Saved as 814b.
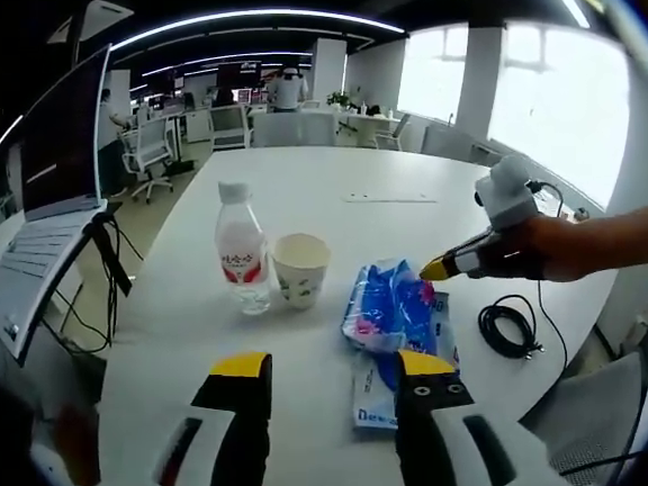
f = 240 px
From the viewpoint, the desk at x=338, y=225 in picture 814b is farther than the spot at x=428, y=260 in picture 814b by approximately seventy-six millimetres.
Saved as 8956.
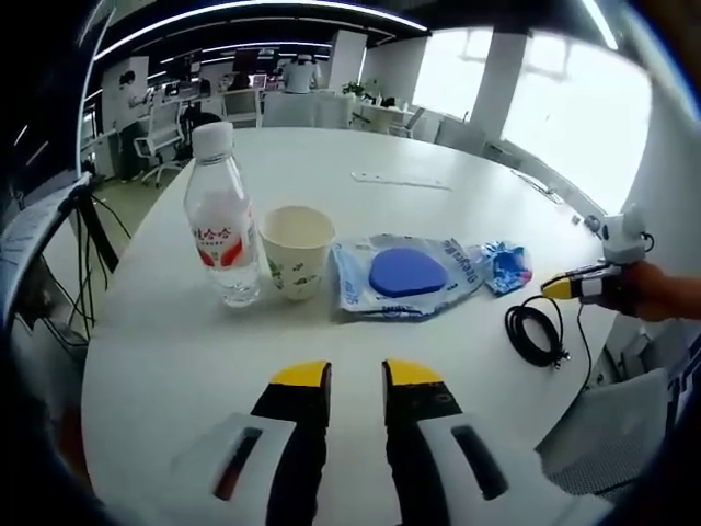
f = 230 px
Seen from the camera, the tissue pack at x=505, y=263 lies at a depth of three hundred forty-six millimetres.
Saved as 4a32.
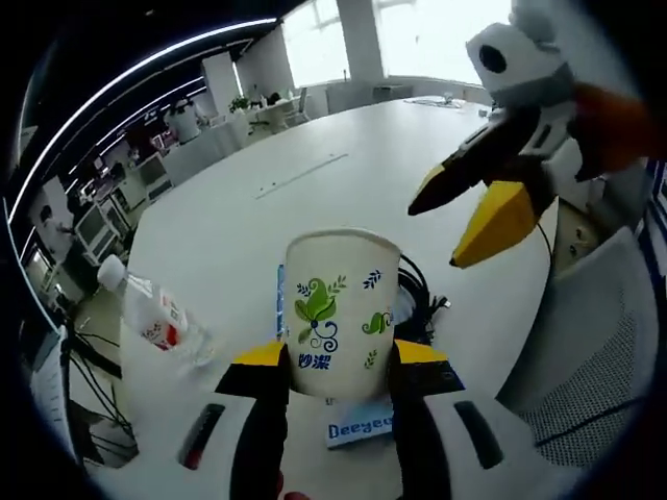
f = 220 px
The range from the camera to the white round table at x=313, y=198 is four hundred forty-seven millimetres.
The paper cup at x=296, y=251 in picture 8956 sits one hundred eighty-six millimetres from the camera.
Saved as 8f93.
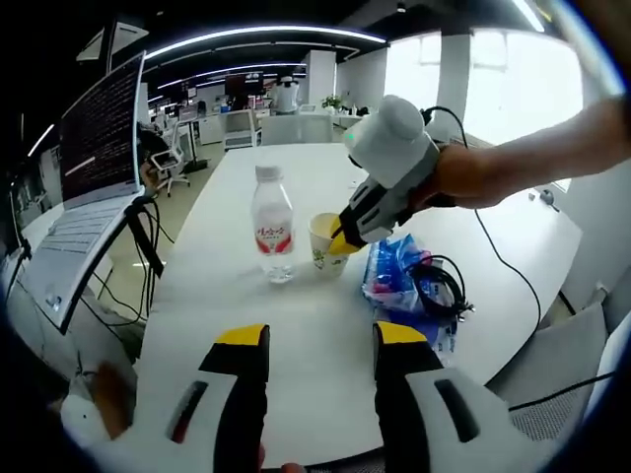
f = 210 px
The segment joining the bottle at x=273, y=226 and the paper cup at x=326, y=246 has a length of seventy-eight millimetres.
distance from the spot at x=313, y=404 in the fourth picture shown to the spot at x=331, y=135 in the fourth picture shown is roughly one thousand two hundred ninety-one millimetres
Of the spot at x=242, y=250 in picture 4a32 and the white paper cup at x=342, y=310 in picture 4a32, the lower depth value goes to the white paper cup at x=342, y=310 in picture 4a32.
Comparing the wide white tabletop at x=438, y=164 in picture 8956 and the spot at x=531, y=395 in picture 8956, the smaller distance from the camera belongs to the spot at x=531, y=395 in picture 8956.
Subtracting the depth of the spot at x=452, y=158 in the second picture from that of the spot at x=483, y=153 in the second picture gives nine hundred fifty-eight millimetres.
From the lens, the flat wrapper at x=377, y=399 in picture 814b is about two hundred two millimetres away.
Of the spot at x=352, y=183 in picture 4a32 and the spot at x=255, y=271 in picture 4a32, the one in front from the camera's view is the spot at x=255, y=271 in picture 4a32.
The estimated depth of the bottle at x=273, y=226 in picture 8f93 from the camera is two hundred forty-two millimetres.
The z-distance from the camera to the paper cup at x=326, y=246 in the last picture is two hundred seventy-nine millimetres.
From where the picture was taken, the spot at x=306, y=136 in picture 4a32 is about eight hundred twenty-six millimetres away.
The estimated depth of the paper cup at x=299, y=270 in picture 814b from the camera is two hundred sixty-three millimetres.
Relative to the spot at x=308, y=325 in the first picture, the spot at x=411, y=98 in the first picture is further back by three thousand three hundred fifty-seven millimetres.
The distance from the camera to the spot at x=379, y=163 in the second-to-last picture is five hundred twenty-four millimetres.
